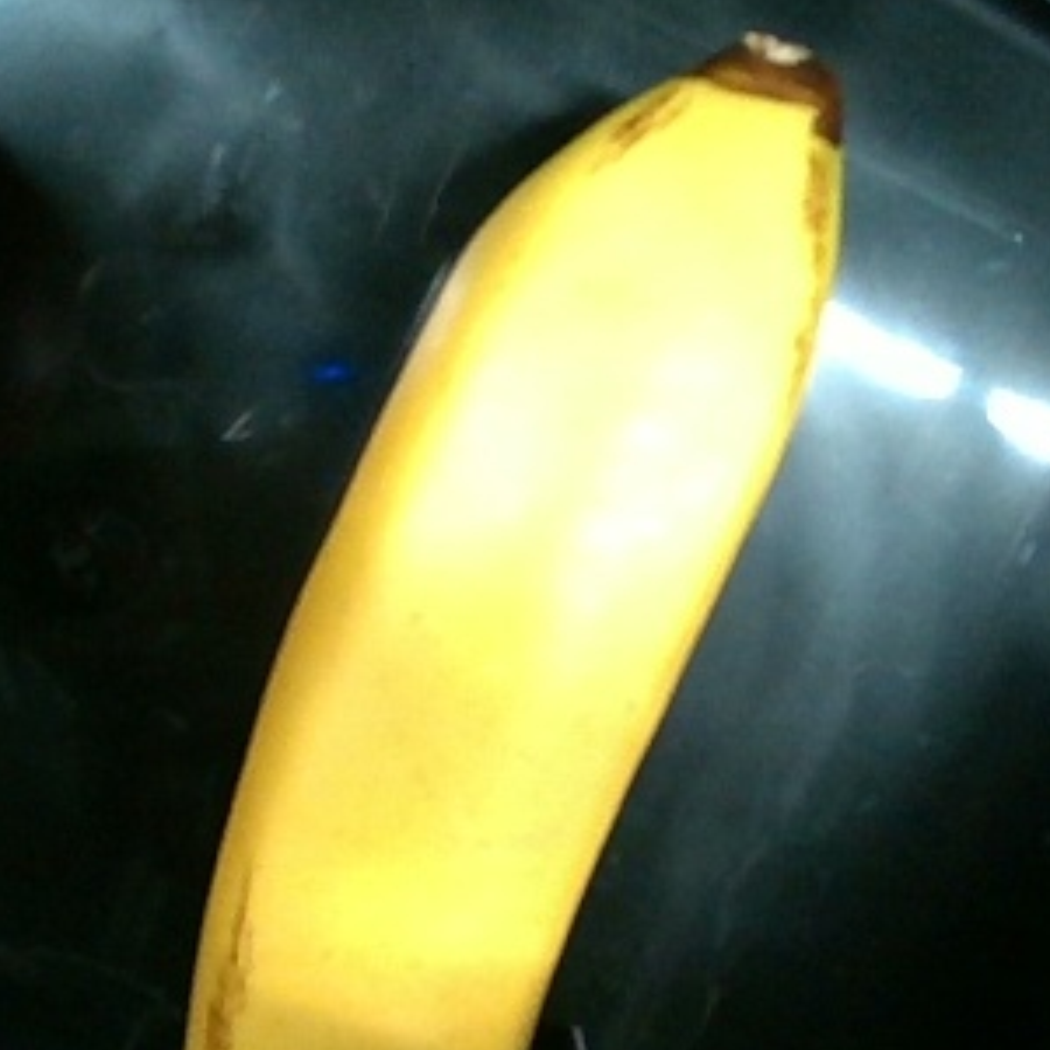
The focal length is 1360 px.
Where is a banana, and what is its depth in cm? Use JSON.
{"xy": [586, 421], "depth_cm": 11.9}
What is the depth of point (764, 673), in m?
0.174
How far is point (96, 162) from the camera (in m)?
0.157
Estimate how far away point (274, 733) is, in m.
0.133
